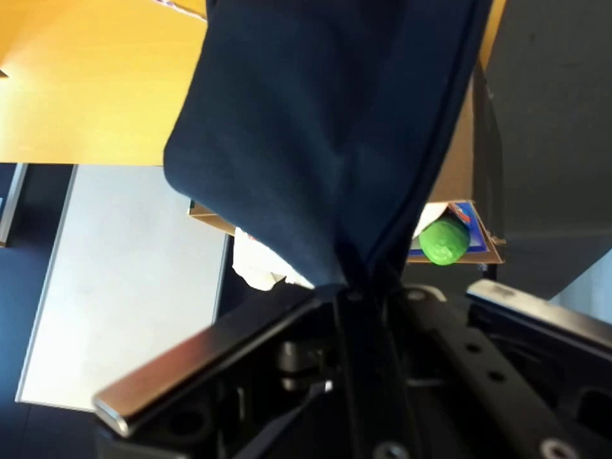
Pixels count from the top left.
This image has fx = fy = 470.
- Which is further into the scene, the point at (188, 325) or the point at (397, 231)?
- My answer is the point at (188, 325).
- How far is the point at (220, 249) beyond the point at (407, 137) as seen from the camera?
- Around 2.57 metres deeper.
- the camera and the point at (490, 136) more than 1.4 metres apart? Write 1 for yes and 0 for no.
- 0
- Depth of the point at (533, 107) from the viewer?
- It's 2.02 metres away.
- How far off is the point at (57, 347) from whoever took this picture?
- 2.74 metres, roughly.
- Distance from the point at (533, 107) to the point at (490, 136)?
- About 1.50 metres, straight-line.
